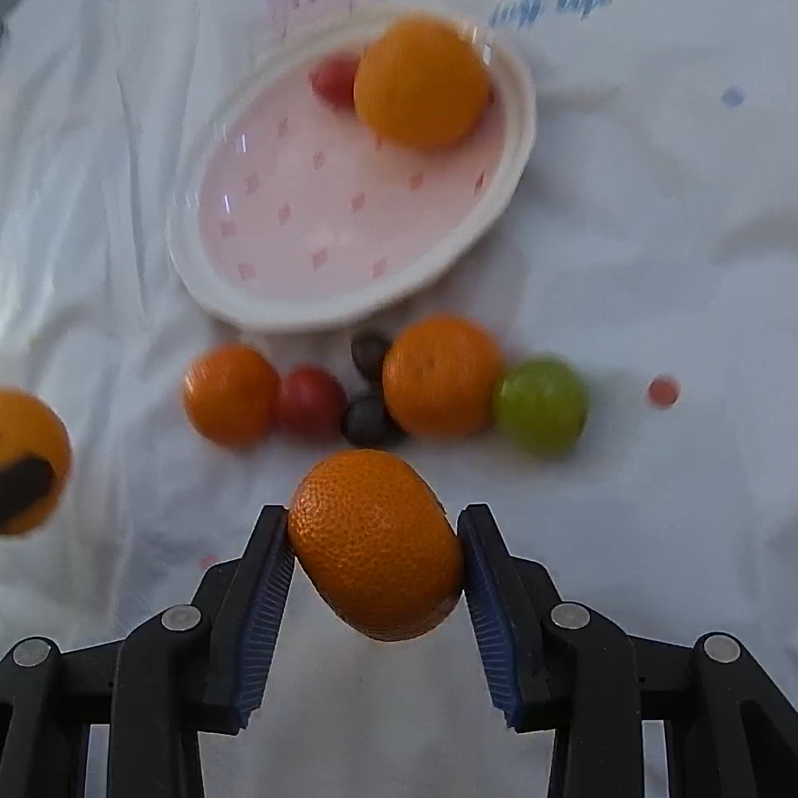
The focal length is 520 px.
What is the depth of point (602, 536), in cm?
14.9
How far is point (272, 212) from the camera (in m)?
0.27
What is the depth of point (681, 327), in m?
0.16
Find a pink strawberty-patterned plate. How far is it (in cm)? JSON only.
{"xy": [300, 221], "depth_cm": 25.6}
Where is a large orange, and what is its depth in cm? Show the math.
Pixel: (440, 369)
Opposite edges: (427, 436), (454, 315)
Span in pixels = sqrt((454 - 427)**2 + (436 - 315)**2) = 124 px
Real span ~ 4.3 cm
Distance from the camera = focal length * real span / span in pixels = 520 * 4.3 / 124 = 18.0 cm
